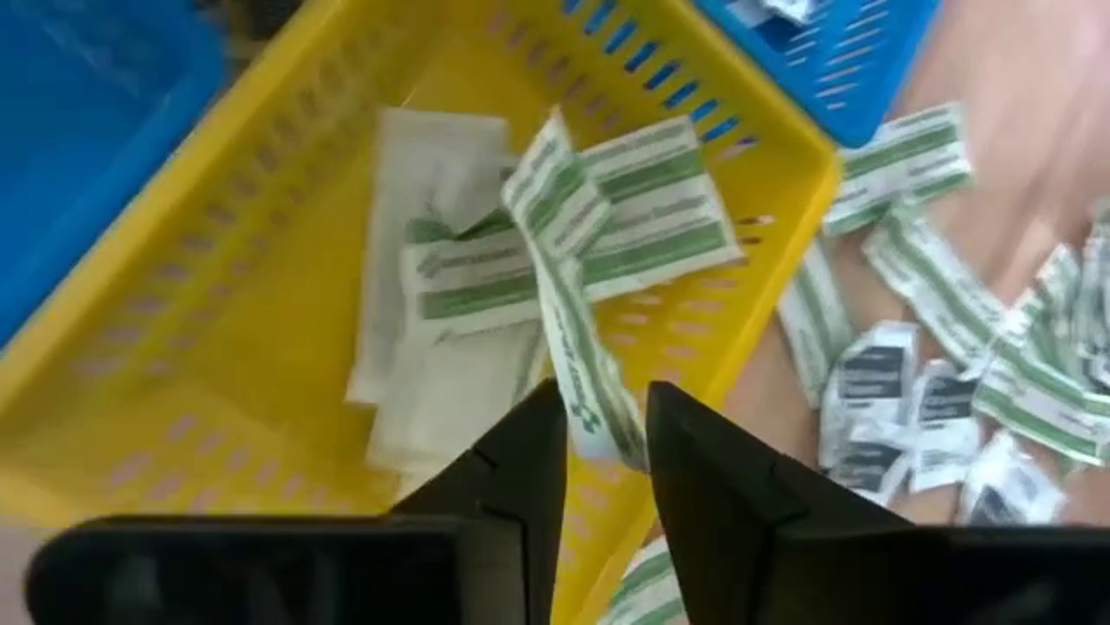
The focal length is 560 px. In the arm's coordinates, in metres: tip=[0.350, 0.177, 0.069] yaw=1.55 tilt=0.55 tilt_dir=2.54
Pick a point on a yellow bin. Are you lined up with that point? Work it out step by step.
Yellow bin: pixel (176, 367)
Going straight down, the gripper lands at: (528, 402)
Offset right in the image ≈ -0.088 m
Offset up in the image ≈ 0.009 m
Image right, in the arm's axes = (cos(yaw), sin(yaw)) = (cos(1.55), sin(1.55)) = (0.021, 1.000)
Image up, in the arm's axes = (-sin(yaw), cos(yaw)) = (-1.000, 0.021)
Move = offset right * image right + offset up * image up = -0.088 * (0.021, 1.000) + 0.009 * (-1.000, 0.021) = (-0.011, -0.088) m
New position = tip + move = (0.350, 0.177) + (-0.011, -0.088) = (0.339, 0.089) m
Length of the move = sqrt((-0.011)^2 + (-0.088)^2) = 0.089 m
Lined up (within 0.02 m)? 0.089 >= 0.02, so no
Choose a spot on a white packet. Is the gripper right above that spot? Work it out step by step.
White packet: pixel (1012, 495)
Going straight down, the gripper lands at: (528, 402)
Offset right in the image ≈ 0.219 m
Offset up in the image ≈ -0.044 m
Image right, in the arm's axes = (cos(yaw), sin(yaw)) = (cos(1.55), sin(1.55)) = (0.021, 1.000)
Image up, in the arm's axes = (-sin(yaw), cos(yaw)) = (-1.000, 0.021)
Move = offset right * image right + offset up * image up = 0.219 * (0.021, 1.000) + (-0.044) * (-1.000, 0.021) = (0.049, 0.218) m
New position = tip + move = (0.350, 0.177) + (0.049, 0.218) = (0.399, 0.395) m
Length of the move = sqrt(0.049^2 + 0.218^2) = 0.223 m
Lined up (within 0.02 m)? 0.223 >= 0.02, so no
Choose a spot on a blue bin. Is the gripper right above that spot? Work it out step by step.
Blue bin: pixel (110, 61)
Going straight down, the gripper lands at: (528, 402)
Offset right in the image ≈ -0.104 m
Offset up in the image ≈ 0.078 m
Image right, in the arm's axes = (cos(yaw), sin(yaw)) = (cos(1.55), sin(1.55)) = (0.021, 1.000)
Image up, in the arm's axes = (-sin(yaw), cos(yaw)) = (-1.000, 0.021)
Move = offset right * image right + offset up * image up = -0.104 * (0.021, 1.000) + 0.078 * (-1.000, 0.021) = (-0.080, -0.102) m
New position = tip + move = (0.350, 0.177) + (-0.080, -0.102) = (0.270, 0.075) m
Length of the move = sqrt((-0.080)^2 + (-0.102)^2) = 0.130 m
Lined up (within 0.02 m)? 0.130 >= 0.02, so no
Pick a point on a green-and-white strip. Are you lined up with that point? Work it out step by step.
Green-and-white strip: pixel (911, 162)
Going straight down, the gripper lands at: (528, 402)
Offset right in the image ≈ 0.159 m
Offset up in the image ≈ 0.092 m
Image right, in the arm's axes = (cos(yaw), sin(yaw)) = (cos(1.55), sin(1.55)) = (0.021, 1.000)
Image up, in the arm's axes = (-sin(yaw), cos(yaw)) = (-1.000, 0.021)
Move = offset right * image right + offset up * image up = 0.159 * (0.021, 1.000) + 0.092 * (-1.000, 0.021) = (-0.089, 0.161) m
New position = tip + move = (0.350, 0.177) + (-0.089, 0.161) = (0.261, 0.338) m
Length of the move = sqrt((-0.089)^2 + 0.161^2) = 0.184 m
Lined up (within 0.02 m)? 0.184 >= 0.02, so no
